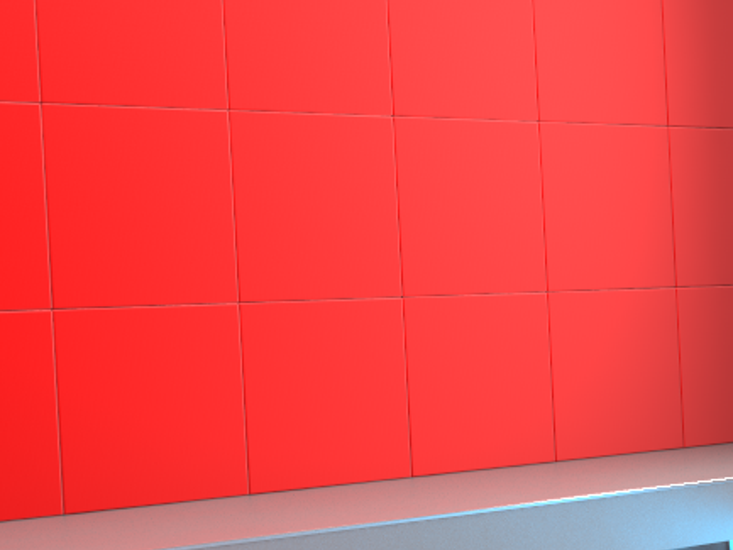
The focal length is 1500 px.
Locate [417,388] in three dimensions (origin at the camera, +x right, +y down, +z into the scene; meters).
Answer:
(0.14, 0.32, 4.15)

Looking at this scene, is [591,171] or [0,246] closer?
[0,246]

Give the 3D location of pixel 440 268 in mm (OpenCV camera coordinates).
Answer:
(209, -18, 4222)

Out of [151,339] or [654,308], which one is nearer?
[151,339]

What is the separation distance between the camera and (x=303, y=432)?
3.96m

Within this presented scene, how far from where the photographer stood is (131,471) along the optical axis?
3714 millimetres

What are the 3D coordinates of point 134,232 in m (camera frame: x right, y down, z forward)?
(-0.58, -0.10, 3.76)

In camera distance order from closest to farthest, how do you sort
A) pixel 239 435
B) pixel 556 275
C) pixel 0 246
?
1. pixel 0 246
2. pixel 239 435
3. pixel 556 275

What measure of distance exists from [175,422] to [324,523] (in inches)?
29.2

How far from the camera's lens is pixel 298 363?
3971 mm

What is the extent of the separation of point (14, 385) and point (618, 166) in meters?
1.98

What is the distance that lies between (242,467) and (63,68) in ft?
3.61

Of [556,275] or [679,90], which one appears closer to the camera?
[556,275]

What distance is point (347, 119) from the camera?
410 cm

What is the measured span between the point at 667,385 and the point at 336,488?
1.24 metres

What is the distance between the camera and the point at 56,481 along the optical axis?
3616mm

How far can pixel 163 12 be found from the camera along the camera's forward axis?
12.6 ft

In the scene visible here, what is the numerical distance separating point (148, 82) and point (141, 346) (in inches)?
26.1

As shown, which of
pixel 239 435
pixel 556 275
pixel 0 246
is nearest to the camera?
pixel 0 246

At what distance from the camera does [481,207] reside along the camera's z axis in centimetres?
430

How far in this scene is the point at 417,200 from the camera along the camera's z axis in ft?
13.8

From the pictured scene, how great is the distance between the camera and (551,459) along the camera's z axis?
14.4 ft

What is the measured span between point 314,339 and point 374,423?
0.30 m
